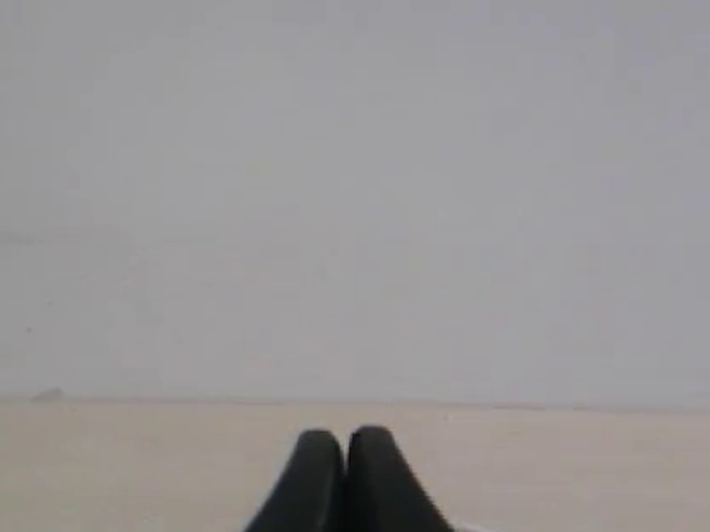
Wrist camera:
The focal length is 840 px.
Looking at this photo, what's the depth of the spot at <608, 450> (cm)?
Somewhere near 69.5 cm.
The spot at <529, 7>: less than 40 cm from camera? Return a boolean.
false
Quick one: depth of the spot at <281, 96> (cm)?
Around 65.2 cm.
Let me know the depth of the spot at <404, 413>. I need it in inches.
Somewhere near 29.2 in.
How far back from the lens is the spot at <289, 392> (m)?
The spot at <289, 392> sits about 0.745 m away.
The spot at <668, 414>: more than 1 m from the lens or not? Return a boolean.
false
